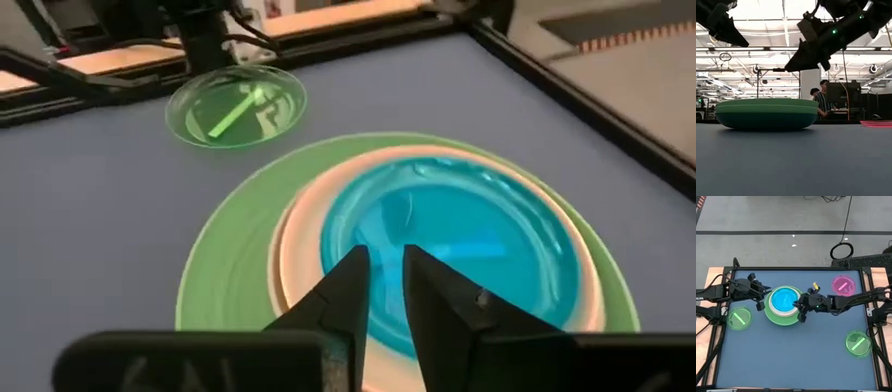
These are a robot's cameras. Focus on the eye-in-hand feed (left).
The remaining forward travel before the fingers are even with the glossy translucent blue plate seen at (x=462, y=245) is 11.0 centimetres.
Relative to the end effector, the glossy translucent blue plate seen at (x=462, y=245) falls on the right.
